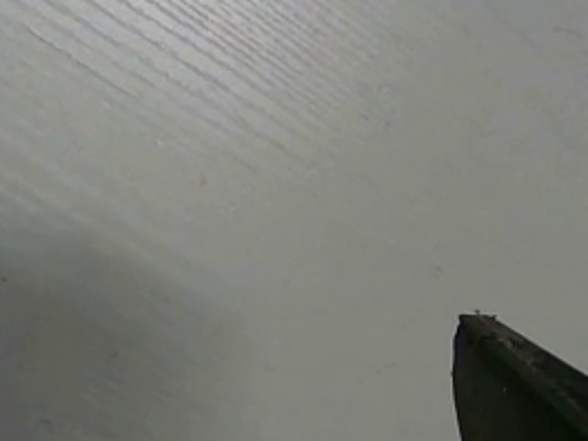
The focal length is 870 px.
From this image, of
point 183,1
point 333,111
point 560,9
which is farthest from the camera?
point 560,9

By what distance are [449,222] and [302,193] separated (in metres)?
0.051

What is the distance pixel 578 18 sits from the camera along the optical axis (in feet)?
0.898

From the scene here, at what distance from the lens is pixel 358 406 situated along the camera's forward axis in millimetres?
270

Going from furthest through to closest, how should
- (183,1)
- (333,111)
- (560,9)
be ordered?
(560,9) > (333,111) > (183,1)

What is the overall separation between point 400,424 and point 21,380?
120 millimetres

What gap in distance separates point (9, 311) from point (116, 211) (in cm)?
3.8

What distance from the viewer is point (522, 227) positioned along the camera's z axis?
0.281 m

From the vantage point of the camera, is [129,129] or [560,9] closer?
[129,129]

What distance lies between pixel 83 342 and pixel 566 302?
160 millimetres

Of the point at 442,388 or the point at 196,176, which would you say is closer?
the point at 196,176

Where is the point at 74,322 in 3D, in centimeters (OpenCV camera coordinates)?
(-5.8, 2.7, 22.8)

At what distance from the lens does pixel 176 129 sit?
229mm

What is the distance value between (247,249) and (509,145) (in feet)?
0.294

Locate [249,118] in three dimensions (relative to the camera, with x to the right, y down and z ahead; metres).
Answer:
(-0.012, -0.028, 0.237)

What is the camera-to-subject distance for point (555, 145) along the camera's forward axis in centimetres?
28.0

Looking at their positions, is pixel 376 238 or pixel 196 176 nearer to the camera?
pixel 196 176

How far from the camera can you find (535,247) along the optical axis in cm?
28.5

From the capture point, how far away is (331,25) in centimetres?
24.1

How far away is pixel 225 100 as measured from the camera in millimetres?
233

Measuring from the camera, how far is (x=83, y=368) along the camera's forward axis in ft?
0.760

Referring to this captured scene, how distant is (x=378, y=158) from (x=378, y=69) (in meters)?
0.025

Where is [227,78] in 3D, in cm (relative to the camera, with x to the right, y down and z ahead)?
(-1.8, -3.8, 23.2)
